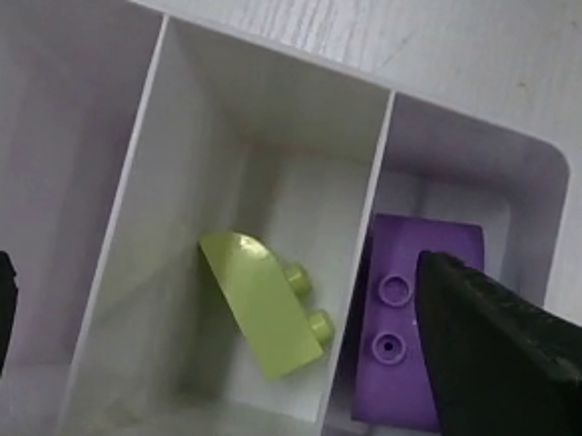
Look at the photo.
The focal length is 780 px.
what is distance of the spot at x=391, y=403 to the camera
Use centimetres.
~22.1 centimeters
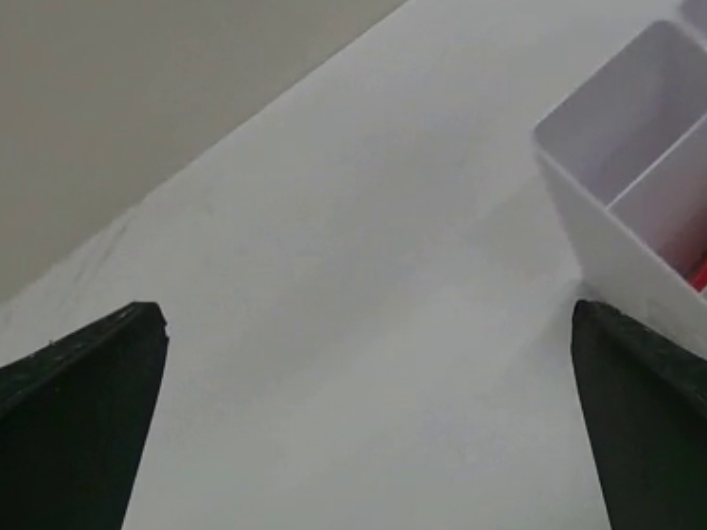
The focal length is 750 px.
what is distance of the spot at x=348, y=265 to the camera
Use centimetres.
~52.3 centimeters
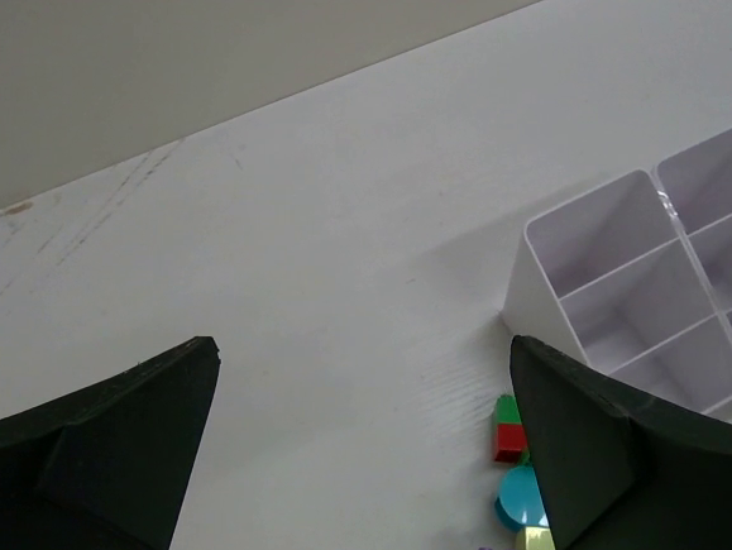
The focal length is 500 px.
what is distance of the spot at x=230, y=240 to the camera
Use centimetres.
~48.7 centimeters
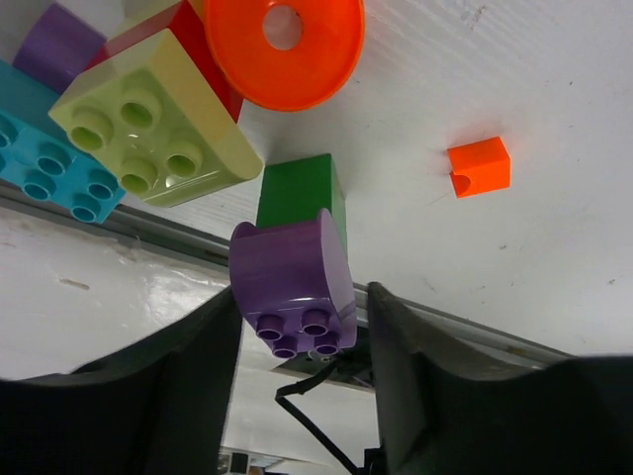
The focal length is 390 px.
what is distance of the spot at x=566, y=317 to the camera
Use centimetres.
~29.1 centimeters
